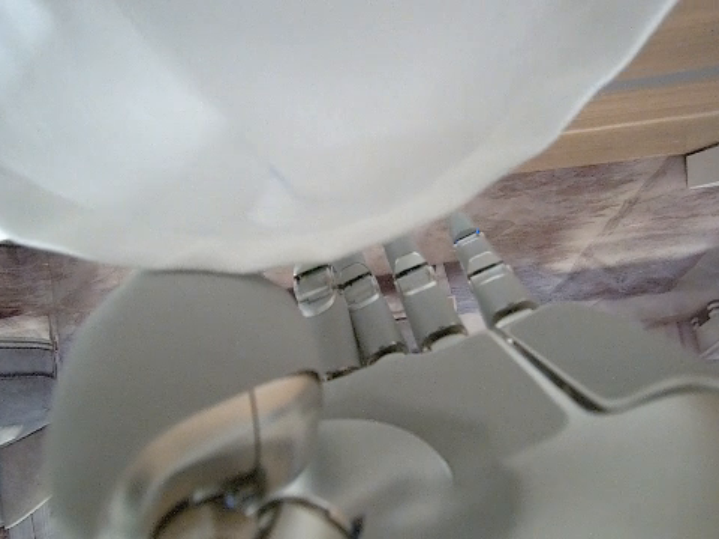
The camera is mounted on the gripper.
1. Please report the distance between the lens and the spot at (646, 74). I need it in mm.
Approximately 257 millimeters.
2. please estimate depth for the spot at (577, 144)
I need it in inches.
Approximately 16.4 inches.
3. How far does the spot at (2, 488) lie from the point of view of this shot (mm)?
Approximately 615 millimeters.
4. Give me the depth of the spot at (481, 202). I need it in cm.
Approximately 53.5 centimeters.
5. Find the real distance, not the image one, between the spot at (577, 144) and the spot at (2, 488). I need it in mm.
Approximately 1143 millimeters.
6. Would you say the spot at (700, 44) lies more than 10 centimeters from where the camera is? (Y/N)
Y.
